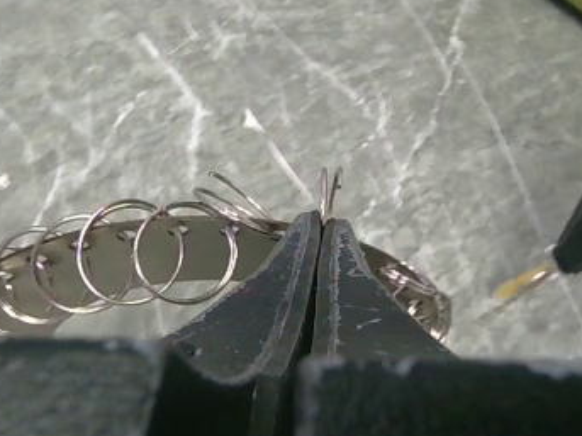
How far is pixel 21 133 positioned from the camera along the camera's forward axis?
47.1 centimetres

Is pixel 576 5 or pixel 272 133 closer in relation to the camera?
pixel 272 133

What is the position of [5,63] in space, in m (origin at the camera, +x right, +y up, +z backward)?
(-0.211, 0.115, -0.504)

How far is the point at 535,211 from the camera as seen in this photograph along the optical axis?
0.513 metres

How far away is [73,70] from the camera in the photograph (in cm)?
51.1

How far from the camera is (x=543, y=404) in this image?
3.2 cm

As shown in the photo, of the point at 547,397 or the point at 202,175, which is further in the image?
the point at 202,175

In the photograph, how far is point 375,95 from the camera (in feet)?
1.819

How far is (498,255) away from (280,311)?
16.55 inches

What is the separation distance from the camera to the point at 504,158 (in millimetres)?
540

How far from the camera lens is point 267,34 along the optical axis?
0.573 m

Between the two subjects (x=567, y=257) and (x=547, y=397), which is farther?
(x=567, y=257)

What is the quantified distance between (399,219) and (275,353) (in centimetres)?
41.6

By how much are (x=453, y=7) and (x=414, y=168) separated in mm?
228

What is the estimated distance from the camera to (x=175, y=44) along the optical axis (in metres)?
0.546

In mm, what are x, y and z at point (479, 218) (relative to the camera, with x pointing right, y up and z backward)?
(144, 0, -500)

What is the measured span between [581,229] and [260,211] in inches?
8.53
